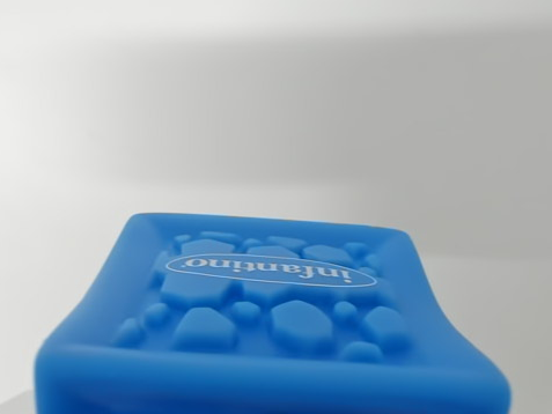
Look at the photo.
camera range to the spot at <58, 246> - 20.3 cm
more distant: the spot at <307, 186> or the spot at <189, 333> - the spot at <307, 186>
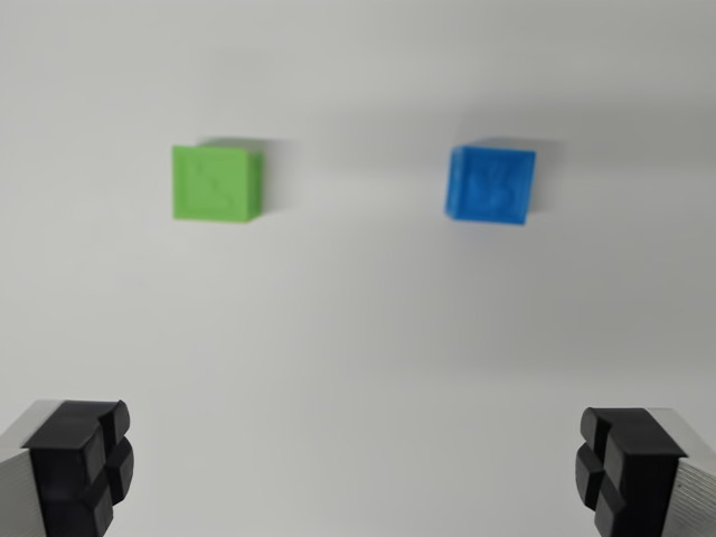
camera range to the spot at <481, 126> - 46.0 cm
